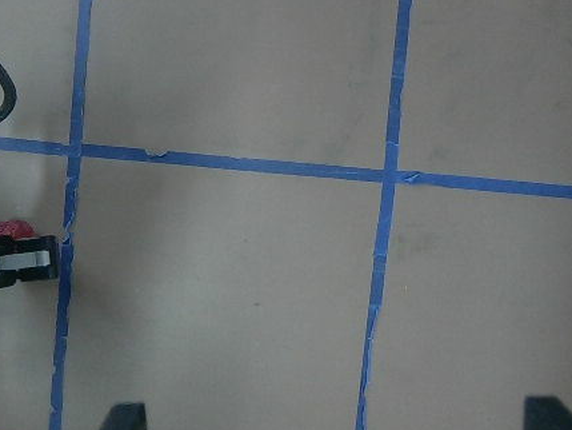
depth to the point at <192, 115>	47 cm
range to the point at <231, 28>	46 cm
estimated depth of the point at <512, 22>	46 cm
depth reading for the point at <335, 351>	49 cm
